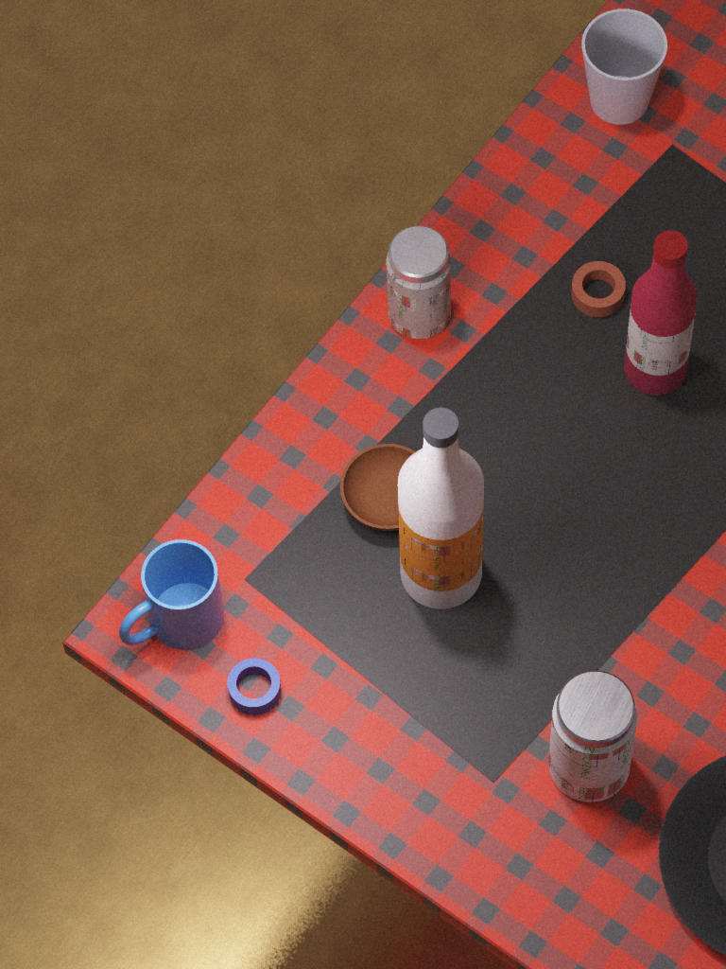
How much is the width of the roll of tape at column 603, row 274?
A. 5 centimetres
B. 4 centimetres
A.
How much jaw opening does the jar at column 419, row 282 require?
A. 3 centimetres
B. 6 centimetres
B.
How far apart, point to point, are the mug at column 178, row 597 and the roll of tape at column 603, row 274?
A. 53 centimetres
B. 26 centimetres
A.
